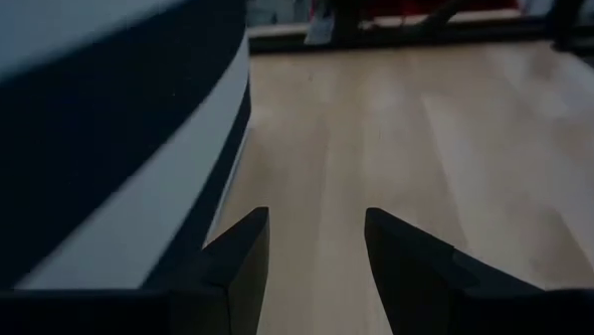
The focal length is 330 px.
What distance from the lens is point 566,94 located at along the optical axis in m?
0.434

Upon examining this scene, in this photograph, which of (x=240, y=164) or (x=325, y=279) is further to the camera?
(x=240, y=164)

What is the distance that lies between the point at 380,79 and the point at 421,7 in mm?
1512

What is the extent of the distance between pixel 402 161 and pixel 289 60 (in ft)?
1.121

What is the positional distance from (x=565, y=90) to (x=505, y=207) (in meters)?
0.261

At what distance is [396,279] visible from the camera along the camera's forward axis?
0.084m

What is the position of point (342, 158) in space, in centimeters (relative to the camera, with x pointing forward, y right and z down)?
(38.2, 5.2, -1.1)

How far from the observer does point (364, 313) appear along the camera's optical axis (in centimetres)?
24.2

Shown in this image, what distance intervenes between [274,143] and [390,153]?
0.143 metres

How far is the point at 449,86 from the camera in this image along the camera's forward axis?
48.4 centimetres

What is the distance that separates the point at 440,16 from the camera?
0.587 m

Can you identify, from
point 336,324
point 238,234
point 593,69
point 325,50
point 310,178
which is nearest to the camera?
point 238,234

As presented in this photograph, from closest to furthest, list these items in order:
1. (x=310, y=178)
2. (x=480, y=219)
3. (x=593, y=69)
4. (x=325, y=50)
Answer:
(x=480, y=219), (x=310, y=178), (x=593, y=69), (x=325, y=50)

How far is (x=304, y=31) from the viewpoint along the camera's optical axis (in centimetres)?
69.6

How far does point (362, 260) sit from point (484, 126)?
25.0cm

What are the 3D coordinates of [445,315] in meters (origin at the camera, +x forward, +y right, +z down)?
(0.064, 0.029, 0.029)

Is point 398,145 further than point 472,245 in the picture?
Yes

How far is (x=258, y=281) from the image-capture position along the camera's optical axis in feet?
0.285

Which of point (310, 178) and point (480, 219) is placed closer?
point (480, 219)

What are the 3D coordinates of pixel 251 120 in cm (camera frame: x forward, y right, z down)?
(46.8, -6.5, -6.8)

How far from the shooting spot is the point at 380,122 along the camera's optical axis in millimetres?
430

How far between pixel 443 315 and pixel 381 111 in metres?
0.411

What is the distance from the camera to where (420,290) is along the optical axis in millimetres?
72
